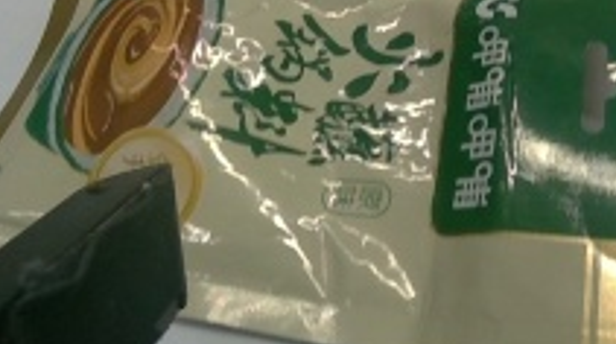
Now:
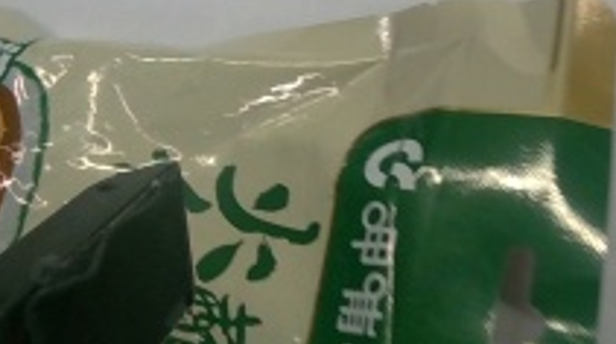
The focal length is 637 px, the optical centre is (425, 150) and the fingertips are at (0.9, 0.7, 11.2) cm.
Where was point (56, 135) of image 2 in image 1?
out of view
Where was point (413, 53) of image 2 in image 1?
out of view
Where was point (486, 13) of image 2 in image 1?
out of view
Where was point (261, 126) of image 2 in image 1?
out of view
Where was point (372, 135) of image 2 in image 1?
out of view
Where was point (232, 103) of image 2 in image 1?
out of view
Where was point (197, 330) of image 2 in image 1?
[351, 129]
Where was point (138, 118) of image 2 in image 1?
out of view
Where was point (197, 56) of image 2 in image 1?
out of view
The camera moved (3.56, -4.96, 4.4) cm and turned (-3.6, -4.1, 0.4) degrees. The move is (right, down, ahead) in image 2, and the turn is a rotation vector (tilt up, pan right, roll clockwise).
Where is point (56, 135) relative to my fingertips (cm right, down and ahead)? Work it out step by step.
Match in image 1: out of view, so can't triangulate
Depth ≈ 13.2 cm
Right of the camera = (x - centre x) · depth / focal length = (56 - 425) · 13.2 / 637 = -7.6 cm
Down from the camera = (y - centre y) · depth / focal length = (135 - 150) · 13.2 / 637 = -0.3 cm
Offset = (right, down, depth) - fingertips = (-7.6, -0.3, 13.2) - (0.9, 0.7, 11.2) = (-8.5, -1.0, 2.0) cm
Would the fingertips close on that exact spot? no
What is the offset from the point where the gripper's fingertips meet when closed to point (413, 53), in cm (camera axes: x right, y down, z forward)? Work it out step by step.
Match in image 1: out of view, so can't triangulate
Depth ≈ 12.8 cm
Right of the camera = (x - centre x) · depth / focal length = (413 - 425) · 12.8 / 637 = -0.2 cm
Down from the camera = (y - centre y) · depth / focal length = (53 - 150) · 12.8 / 637 = -1.9 cm
Offset = (right, down, depth) - fingertips = (-0.2, -1.9, 12.8) - (0.9, 0.7, 11.2) = (-1.1, -2.6, 1.6) cm
Would the fingertips close on that exact spot? no
